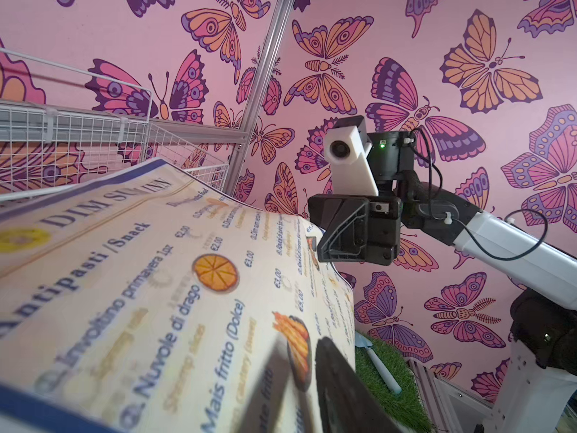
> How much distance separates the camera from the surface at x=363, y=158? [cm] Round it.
27 centimetres.
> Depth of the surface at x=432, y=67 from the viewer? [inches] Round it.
24 inches.
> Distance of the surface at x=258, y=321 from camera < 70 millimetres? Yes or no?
No.
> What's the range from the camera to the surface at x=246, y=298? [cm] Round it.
Close to 12 centimetres.
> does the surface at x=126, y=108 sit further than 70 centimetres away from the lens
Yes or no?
No.
